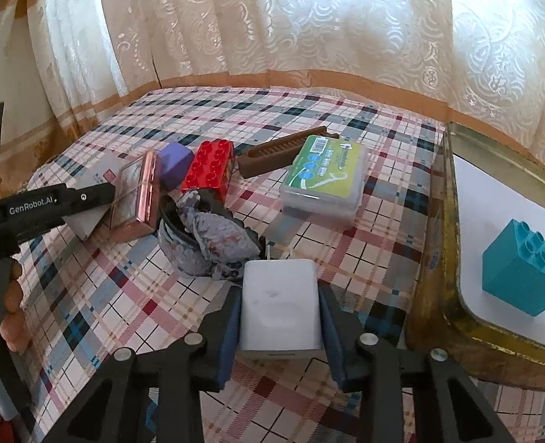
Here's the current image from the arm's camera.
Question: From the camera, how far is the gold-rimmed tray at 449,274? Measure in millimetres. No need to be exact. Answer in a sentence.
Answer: The range from the camera to the gold-rimmed tray at 449,274 is 78 mm.

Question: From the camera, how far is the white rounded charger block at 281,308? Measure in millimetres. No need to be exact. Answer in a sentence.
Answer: The range from the camera to the white rounded charger block at 281,308 is 103 mm.

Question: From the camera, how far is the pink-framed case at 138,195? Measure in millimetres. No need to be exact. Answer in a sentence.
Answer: The range from the camera to the pink-framed case at 138,195 is 160 mm.

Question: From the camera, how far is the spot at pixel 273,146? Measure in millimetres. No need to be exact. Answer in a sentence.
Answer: The range from the camera to the spot at pixel 273,146 is 212 mm.

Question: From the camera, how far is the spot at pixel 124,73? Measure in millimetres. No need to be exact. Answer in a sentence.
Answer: The range from the camera to the spot at pixel 124,73 is 451 mm.

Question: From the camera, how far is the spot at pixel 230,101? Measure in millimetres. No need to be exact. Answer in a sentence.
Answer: The range from the camera to the spot at pixel 230,101 is 343 mm.

